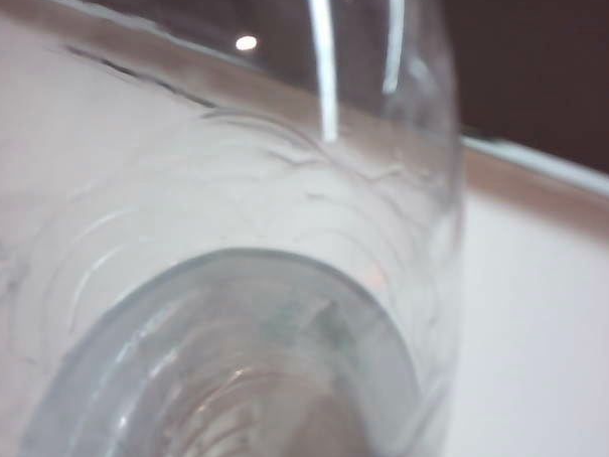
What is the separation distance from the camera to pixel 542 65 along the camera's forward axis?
1.427 ft

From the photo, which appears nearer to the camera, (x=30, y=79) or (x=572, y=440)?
(x=572, y=440)

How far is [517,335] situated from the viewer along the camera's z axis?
28.8 centimetres

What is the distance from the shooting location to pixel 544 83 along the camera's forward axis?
0.441 metres

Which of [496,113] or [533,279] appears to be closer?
[533,279]

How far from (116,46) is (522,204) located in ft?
1.783

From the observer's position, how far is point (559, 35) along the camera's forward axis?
415 millimetres

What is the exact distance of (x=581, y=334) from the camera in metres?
0.297

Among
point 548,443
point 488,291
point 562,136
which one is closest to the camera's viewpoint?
point 548,443

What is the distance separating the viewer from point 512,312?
0.304 meters

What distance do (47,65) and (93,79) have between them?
61mm

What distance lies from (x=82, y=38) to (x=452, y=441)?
660 millimetres

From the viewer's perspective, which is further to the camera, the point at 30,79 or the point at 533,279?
the point at 30,79

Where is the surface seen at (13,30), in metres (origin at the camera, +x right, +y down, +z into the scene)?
(-0.394, -0.268, 0.619)

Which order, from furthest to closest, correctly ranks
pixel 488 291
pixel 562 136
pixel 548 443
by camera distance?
1. pixel 562 136
2. pixel 488 291
3. pixel 548 443

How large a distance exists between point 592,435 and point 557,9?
0.354 meters

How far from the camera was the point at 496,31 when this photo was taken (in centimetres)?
44.1

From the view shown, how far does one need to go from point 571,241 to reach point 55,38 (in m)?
0.660

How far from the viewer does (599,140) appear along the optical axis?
44.0cm

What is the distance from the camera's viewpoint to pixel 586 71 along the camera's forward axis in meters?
0.419

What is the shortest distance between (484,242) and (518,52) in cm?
20.3

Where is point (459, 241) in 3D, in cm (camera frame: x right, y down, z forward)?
(12.4, 1.0, 36.5)

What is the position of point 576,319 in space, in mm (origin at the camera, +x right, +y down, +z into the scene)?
(182, 61, 308)
